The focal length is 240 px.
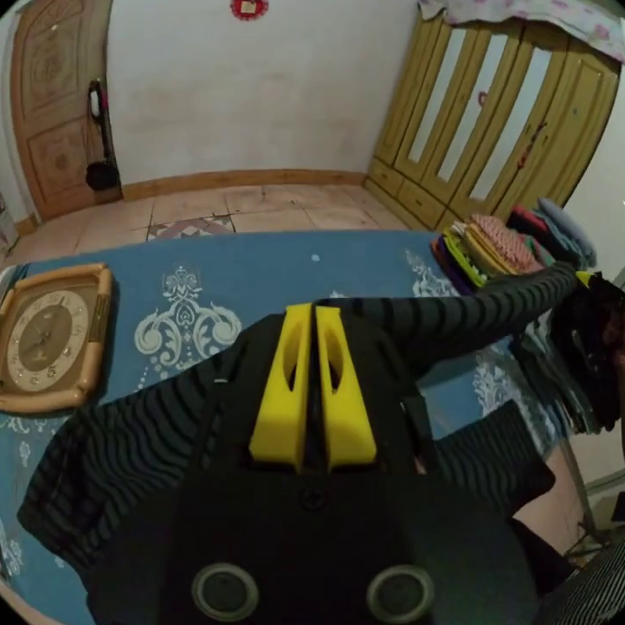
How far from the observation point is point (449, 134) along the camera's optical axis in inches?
63.72

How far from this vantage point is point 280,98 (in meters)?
1.62

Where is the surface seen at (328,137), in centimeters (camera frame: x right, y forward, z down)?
(16.4, 211.9, -179.3)

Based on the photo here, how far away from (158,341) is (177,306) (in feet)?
0.35

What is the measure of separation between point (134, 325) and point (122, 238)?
1.51 meters

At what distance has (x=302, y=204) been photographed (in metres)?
2.16

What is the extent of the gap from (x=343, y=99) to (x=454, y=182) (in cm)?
130.4

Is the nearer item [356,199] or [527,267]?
[527,267]

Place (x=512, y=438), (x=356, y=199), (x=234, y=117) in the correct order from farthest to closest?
(x=356, y=199), (x=234, y=117), (x=512, y=438)

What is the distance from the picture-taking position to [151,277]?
0.58 metres

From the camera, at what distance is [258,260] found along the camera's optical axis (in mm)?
704

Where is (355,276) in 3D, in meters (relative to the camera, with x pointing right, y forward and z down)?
(0.135, 0.757, -0.114)

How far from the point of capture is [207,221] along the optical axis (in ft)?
5.67

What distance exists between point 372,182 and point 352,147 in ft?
1.62

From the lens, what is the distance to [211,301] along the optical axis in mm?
584

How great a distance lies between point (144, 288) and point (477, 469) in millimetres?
941

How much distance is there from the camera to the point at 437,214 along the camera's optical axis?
6.619ft

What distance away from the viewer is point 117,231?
4.881 feet

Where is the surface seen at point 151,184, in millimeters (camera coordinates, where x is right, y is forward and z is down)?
(-1461, 1754, -1168)

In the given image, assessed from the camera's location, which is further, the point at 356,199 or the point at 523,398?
the point at 356,199

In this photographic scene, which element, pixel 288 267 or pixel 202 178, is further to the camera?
pixel 202 178

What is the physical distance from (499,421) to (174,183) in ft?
8.82

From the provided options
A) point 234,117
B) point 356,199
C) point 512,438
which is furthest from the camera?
point 356,199
